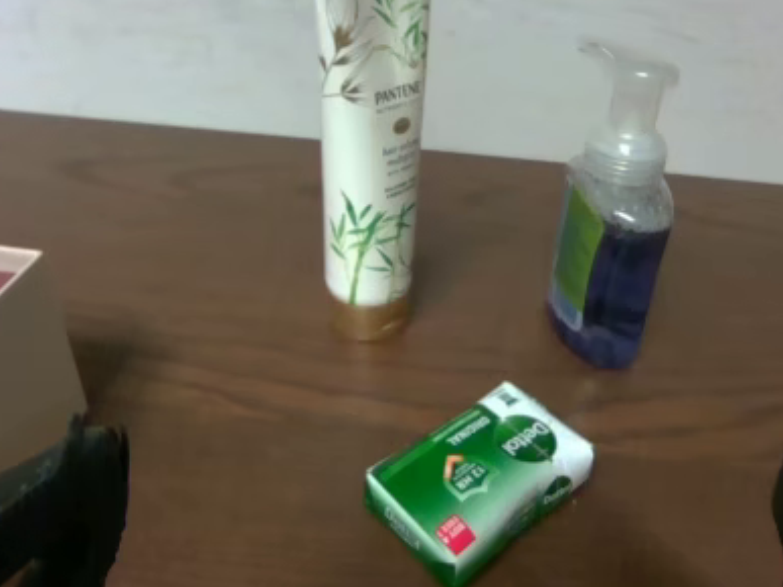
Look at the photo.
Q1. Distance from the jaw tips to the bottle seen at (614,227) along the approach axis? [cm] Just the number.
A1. 23.2

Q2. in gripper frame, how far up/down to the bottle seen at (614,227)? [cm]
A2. 5.8 down

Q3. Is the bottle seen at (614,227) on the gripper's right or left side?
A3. right

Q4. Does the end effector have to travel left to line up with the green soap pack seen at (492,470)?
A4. No

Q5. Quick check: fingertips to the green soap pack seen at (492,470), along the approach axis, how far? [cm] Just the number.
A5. 13.5

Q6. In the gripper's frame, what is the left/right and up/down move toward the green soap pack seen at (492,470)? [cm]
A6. 1.7 right, then 12.5 down

